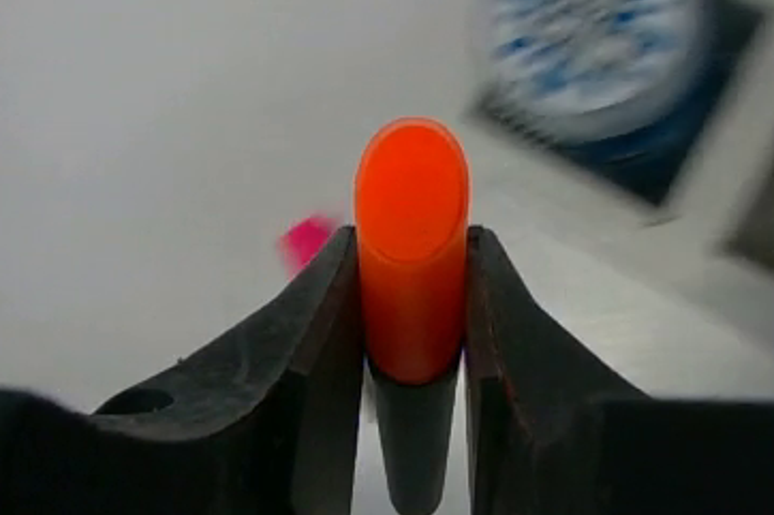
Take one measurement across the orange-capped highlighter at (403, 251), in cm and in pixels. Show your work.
True span ~ 1.4 cm
Edge pixels: (358, 251), (465, 251)
Span in the image = 465 - 358 = 107 px
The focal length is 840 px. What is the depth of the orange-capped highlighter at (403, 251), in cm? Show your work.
Distance = focal length * true span / span in the image = 840 * 1.4 / 107 = 11.0 cm
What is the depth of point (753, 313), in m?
0.237
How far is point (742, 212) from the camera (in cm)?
24.6
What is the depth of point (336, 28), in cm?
47.0
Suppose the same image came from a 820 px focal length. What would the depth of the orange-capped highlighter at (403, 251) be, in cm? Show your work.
Distance = focal length * true span / span in the image = 820 * 1.4 / 107 = 10.7 cm
